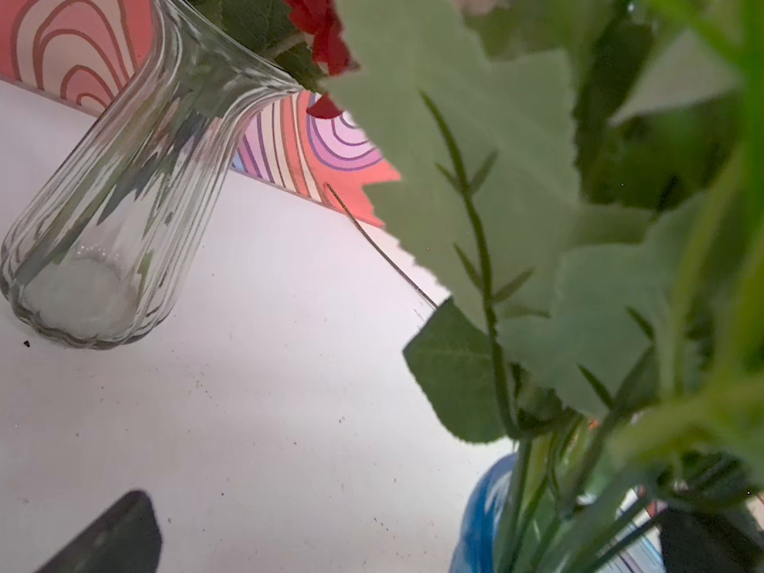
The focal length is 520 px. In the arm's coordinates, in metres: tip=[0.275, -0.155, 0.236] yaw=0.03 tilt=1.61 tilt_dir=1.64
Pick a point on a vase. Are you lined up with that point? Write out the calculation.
Vase: at (102, 240)
Spot straight below the gripper: (407, 522)
Error right in the image ≈ -0.108 m
Error up in the image ≈ 0.203 m
Image right, in the arm's axes = (cos(yaw), sin(yaw)) = (cos(0.03), sin(0.03)) = (1.000, 0.030)
Image up, in the arm's axes = (-sin(yaw), cos(yaw)) = (-0.030, 1.000)
Move = error right · image right + error up · image up = -0.108 · (1.000, 0.030) + 0.203 · (-0.030, 1.000) = (-0.114, 0.200) m
Target = tip + move = (0.275, -0.155) + (-0.114, 0.200) = (0.161, 0.045) m
Length of the move = √((-0.114)² + 0.200²) = 0.230 m
Lined up (within 0.02 m)? 0.230 ≥ 0.02, so no
